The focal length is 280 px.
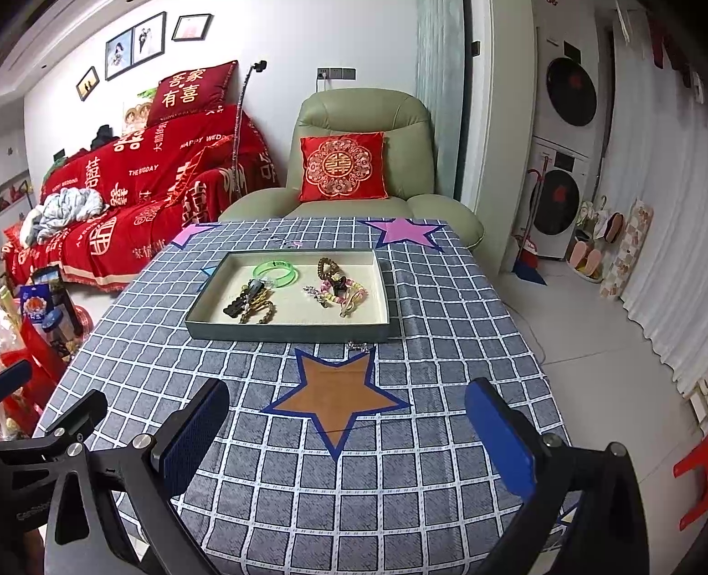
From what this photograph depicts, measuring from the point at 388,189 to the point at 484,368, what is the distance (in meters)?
1.150

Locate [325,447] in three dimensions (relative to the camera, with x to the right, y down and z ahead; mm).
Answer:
(-29, 162, 251)

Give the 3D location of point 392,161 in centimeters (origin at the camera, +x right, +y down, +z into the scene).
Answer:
(19.2, -63.3, 129.7)

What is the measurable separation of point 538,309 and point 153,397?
1709mm

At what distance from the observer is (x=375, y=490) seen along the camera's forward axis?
0.213 m

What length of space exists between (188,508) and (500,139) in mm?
1577

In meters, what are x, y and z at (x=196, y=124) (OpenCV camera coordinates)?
(-1.010, -1.079, 1.390)

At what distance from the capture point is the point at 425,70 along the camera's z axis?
131.1 cm

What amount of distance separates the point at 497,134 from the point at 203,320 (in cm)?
140.1

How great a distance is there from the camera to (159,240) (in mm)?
1128

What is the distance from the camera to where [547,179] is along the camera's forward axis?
55.67 inches

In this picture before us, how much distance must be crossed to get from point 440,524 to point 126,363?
0.460m

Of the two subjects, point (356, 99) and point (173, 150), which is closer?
point (356, 99)

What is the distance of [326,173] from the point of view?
47.86 inches

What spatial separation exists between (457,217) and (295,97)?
57.06 inches

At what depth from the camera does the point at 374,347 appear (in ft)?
1.218

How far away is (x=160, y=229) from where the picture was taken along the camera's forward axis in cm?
111.3

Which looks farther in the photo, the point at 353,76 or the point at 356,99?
the point at 353,76

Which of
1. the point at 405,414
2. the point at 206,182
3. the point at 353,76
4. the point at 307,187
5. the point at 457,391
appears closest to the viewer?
the point at 405,414

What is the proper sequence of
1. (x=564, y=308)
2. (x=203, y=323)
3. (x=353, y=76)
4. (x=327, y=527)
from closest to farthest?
(x=327, y=527) < (x=203, y=323) < (x=564, y=308) < (x=353, y=76)

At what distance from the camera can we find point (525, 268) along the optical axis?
5.118 feet

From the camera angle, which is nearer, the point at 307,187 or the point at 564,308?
the point at 307,187

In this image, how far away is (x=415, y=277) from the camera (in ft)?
1.672
